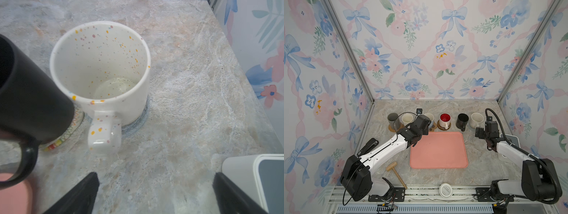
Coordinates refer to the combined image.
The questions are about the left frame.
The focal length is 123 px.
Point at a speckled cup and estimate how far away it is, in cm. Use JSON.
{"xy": [101, 71], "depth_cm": 18.4}
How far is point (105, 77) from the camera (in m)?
0.198
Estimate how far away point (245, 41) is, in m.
0.322
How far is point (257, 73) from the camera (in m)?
0.303
